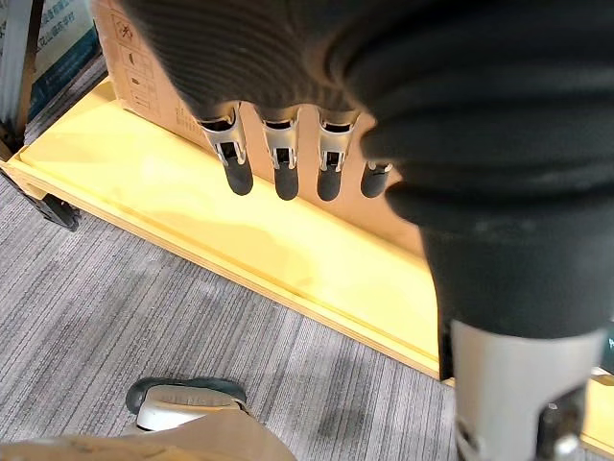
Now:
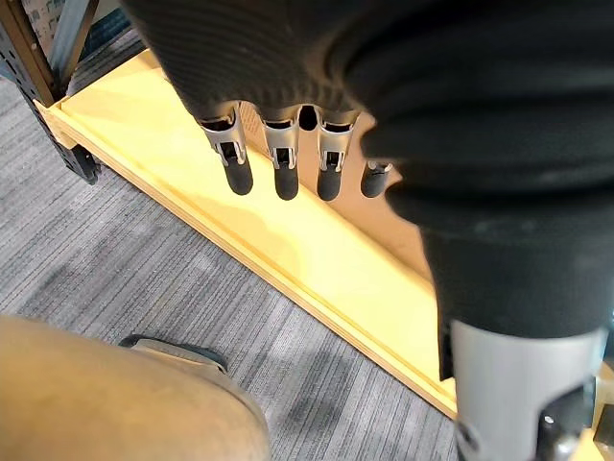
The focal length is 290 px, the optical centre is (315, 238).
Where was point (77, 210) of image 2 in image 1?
[62, 261]
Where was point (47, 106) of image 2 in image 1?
[5, 159]
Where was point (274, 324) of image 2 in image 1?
[286, 339]
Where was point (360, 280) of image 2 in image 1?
[365, 278]
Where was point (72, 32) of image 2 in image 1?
[17, 79]
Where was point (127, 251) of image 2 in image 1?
[120, 292]
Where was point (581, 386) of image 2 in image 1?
on the gripper
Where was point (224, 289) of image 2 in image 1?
[227, 313]
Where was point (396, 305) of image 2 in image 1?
[408, 297]
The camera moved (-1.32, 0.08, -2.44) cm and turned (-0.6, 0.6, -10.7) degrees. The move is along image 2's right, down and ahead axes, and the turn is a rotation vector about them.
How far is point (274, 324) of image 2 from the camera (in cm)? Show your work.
Match in image 1: (286, 339)
Lens distortion: small
Without the rotation = (286, 339) rotated by (0.6, -0.6, 10.7) degrees = (265, 328)
Disparity in x = 265 - 274 = -9 px, too small to triangulate
Depth by eye ≈ 58.9 cm
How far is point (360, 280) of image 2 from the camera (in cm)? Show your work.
Match in image 1: (365, 278)
Lens distortion: small
Without the rotation = (365, 278) rotated by (0.6, -0.6, 10.7) degrees = (354, 283)
Disparity in x = 354 - 360 = -6 px, too small to triangulate
Depth by eye ≈ 48.0 cm
